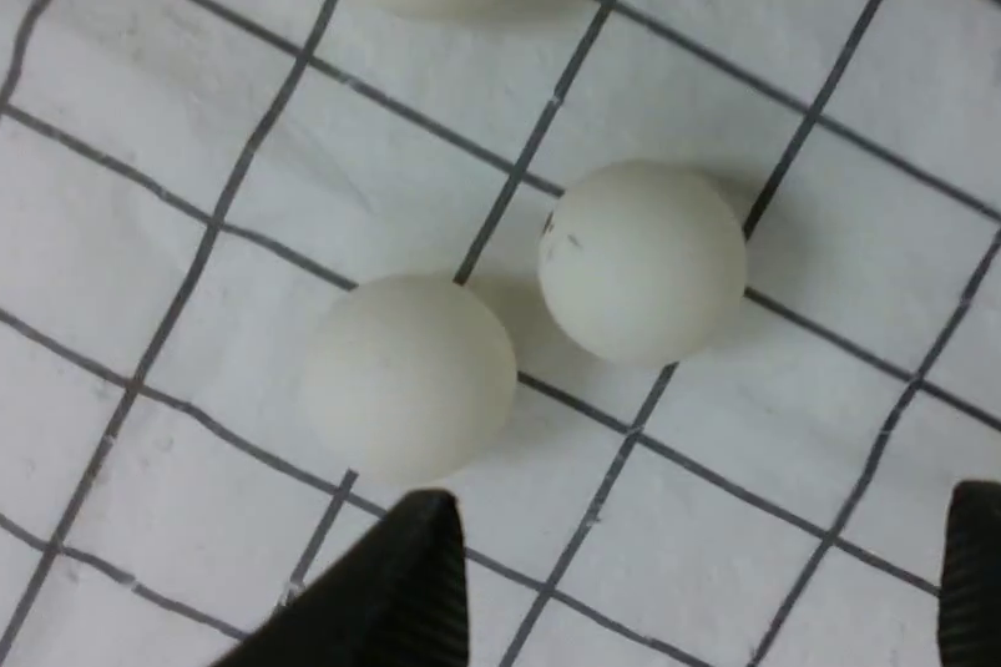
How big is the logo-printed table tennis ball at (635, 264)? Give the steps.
Actual size: about 3.9 cm
Endpoints: (539, 264), (746, 264)
Apparent size = 746 - 539 = 207 px
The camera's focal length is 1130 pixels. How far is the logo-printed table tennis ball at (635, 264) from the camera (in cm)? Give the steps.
Depth = focal length * actual size / apparent size = 1130 * 3.9 / 207 = 21.3 cm
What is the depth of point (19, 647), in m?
0.241
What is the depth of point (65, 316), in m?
0.232
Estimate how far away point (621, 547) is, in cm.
24.4
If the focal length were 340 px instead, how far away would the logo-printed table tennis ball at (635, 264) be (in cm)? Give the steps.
Depth = focal length * actual size / apparent size = 340 * 3.9 / 207 = 6.4 cm
